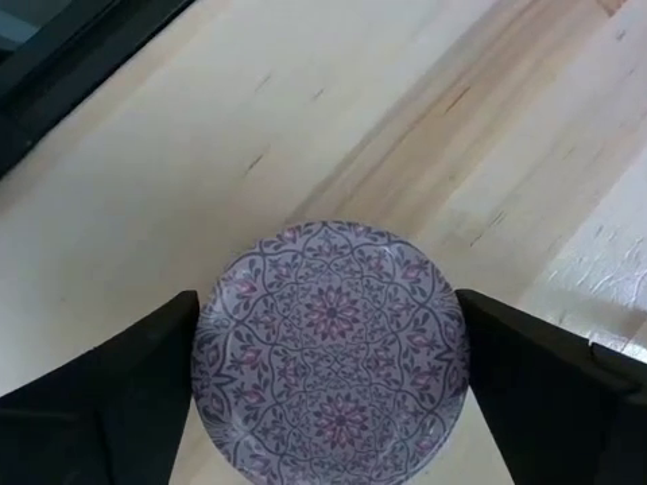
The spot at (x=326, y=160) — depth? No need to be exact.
12 cm.

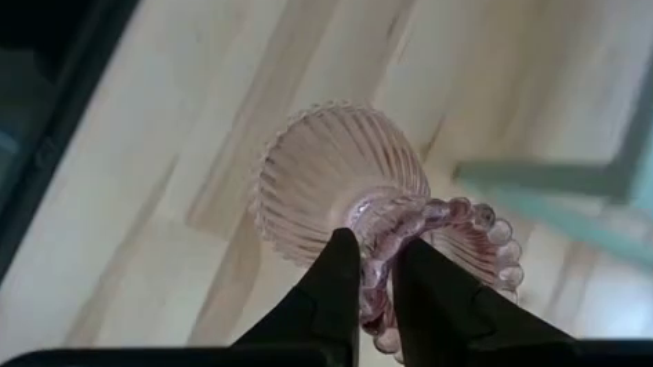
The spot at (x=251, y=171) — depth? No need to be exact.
25 cm.

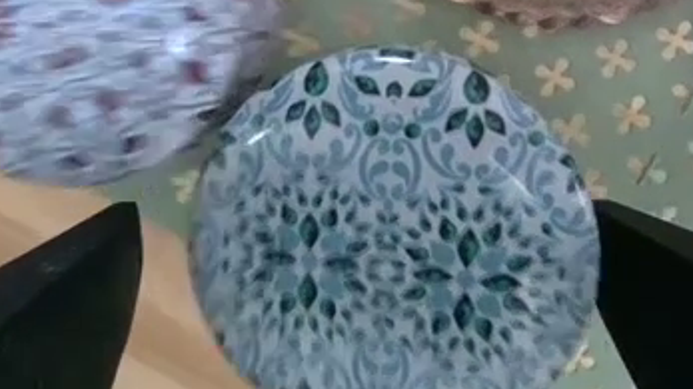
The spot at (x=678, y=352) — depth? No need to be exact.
9 cm.

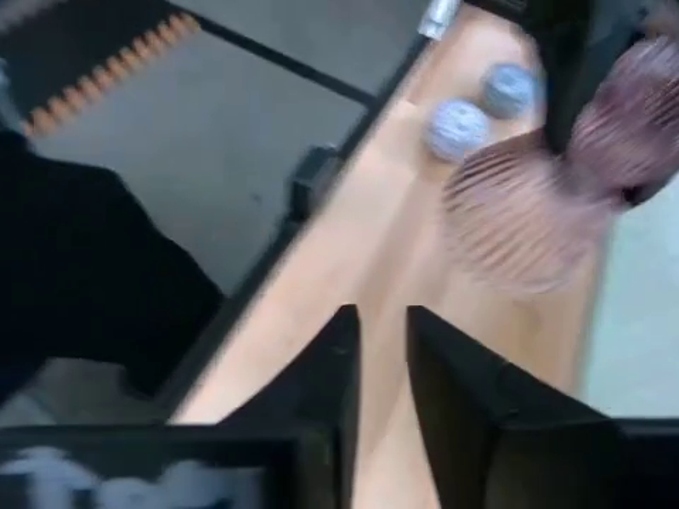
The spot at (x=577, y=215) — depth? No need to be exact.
15 cm.

